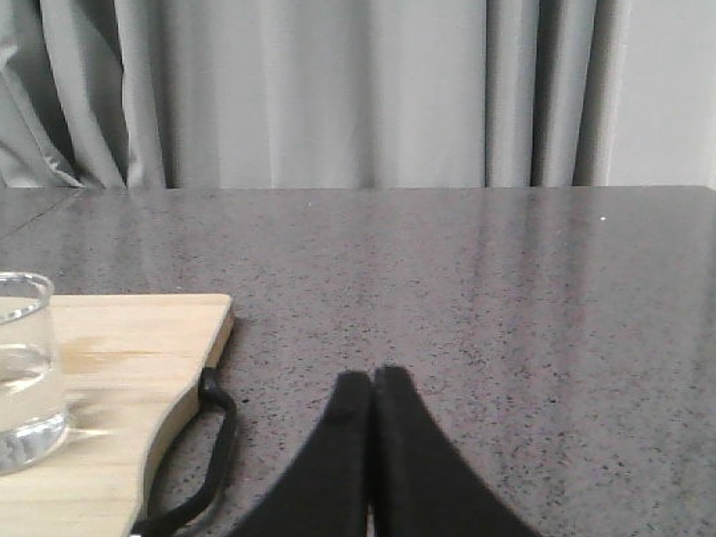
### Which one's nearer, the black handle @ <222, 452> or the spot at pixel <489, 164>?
the black handle @ <222, 452>

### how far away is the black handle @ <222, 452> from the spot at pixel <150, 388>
5.1 centimetres

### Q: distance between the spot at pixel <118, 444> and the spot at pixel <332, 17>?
50.3 centimetres

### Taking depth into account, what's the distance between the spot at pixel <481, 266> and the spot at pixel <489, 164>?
25.2 centimetres

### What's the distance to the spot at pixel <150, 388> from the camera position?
29.7 centimetres

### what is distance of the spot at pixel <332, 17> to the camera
64.3 centimetres

